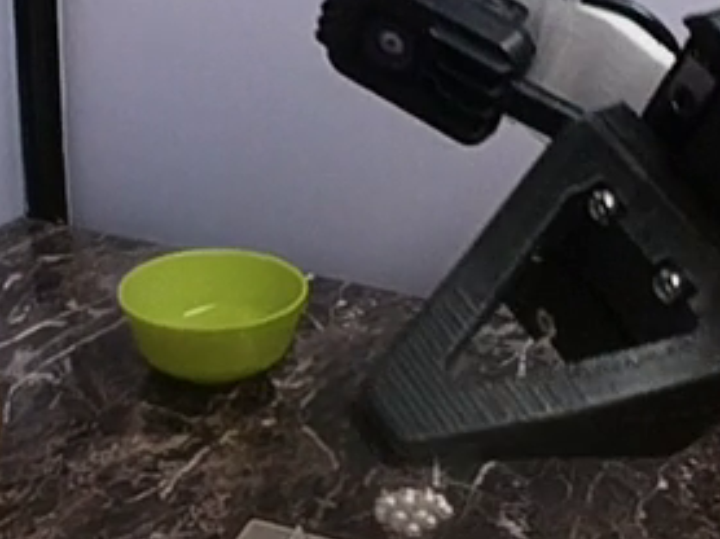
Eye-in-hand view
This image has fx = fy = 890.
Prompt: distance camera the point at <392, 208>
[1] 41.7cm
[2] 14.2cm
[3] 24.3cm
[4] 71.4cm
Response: [4]

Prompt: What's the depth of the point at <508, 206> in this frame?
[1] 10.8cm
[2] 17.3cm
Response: [2]

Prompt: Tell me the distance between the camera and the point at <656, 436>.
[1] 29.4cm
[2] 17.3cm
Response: [2]

